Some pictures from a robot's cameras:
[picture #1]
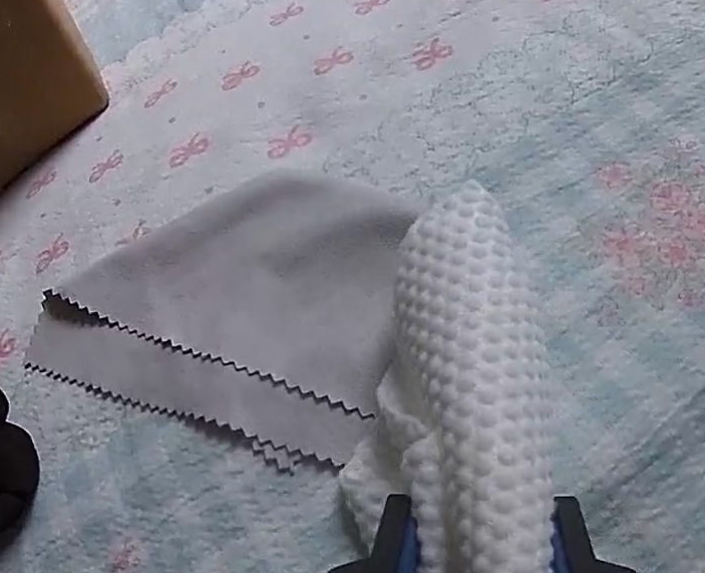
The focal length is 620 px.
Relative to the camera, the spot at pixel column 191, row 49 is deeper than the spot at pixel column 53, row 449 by 88 millimetres.
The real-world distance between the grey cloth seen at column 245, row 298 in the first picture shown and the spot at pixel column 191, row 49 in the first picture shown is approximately 140 millimetres.
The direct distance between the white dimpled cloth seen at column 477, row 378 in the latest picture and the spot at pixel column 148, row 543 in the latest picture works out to 90 millimetres.
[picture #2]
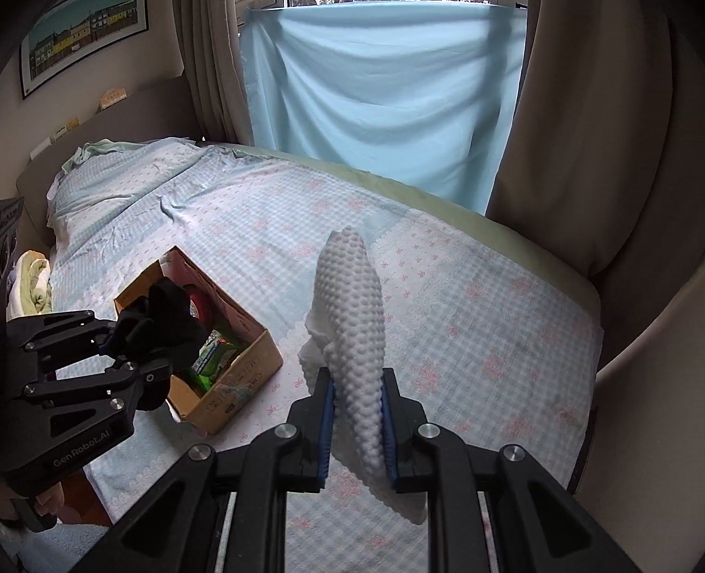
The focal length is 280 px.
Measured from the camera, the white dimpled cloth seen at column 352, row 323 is 114 millimetres away.
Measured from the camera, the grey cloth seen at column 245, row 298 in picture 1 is 164 millimetres away.
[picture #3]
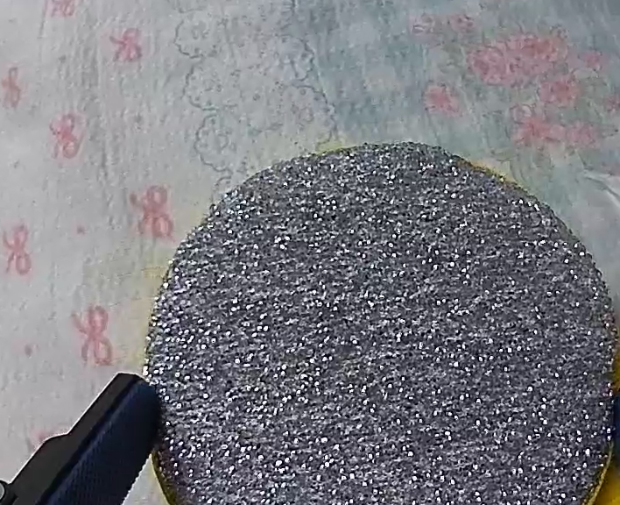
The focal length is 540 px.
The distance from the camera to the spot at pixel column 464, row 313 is 98 millimetres.
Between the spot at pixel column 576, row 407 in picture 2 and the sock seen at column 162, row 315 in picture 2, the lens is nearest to the sock seen at column 162, row 315 in picture 2.
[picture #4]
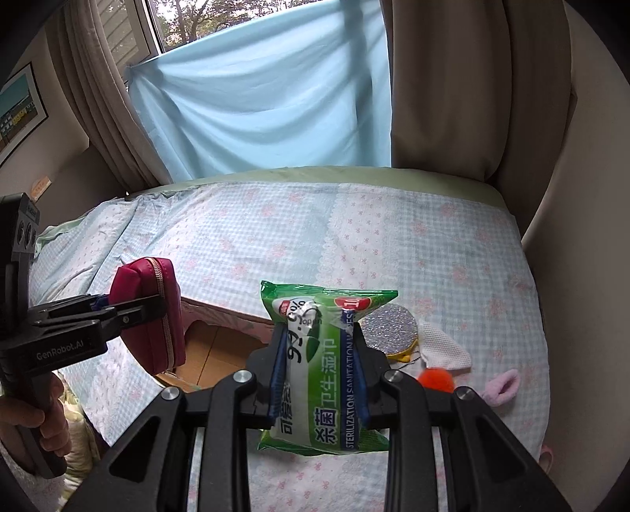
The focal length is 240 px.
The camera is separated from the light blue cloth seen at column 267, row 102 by 796 millimetres.
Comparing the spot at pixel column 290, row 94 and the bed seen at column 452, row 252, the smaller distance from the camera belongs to the bed seen at column 452, row 252.
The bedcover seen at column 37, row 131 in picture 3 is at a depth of 151 millimetres.
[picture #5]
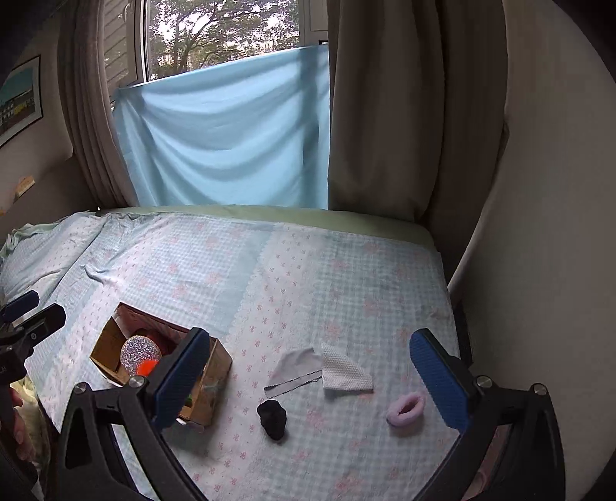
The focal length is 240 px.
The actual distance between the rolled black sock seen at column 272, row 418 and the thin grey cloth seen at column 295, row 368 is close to 121 millimetres.
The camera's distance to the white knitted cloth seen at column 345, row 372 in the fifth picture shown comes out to 412 millimetres.
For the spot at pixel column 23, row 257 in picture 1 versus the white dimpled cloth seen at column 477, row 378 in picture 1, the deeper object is the spot at pixel column 23, row 257 in picture 1.
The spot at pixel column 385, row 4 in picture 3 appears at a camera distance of 144 millimetres.
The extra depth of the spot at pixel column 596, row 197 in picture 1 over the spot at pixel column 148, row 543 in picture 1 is 21 millimetres.
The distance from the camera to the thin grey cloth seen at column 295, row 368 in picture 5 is 434 millimetres.
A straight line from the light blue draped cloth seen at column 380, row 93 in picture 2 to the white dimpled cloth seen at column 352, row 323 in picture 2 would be 986 millimetres long.
